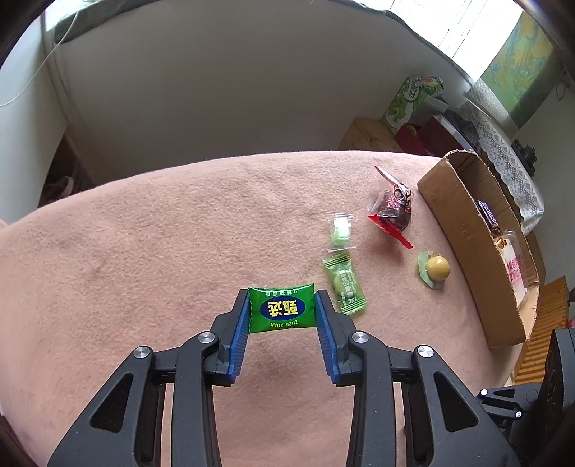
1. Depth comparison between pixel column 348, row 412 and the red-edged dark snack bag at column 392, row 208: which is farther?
The red-edged dark snack bag at column 392, row 208
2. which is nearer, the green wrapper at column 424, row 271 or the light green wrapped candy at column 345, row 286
The light green wrapped candy
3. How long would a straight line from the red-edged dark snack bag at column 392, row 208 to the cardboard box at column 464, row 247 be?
123 mm
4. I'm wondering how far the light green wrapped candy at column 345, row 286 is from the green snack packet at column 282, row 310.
70 mm
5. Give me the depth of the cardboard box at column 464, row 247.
196 mm
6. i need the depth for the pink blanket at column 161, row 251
147 mm
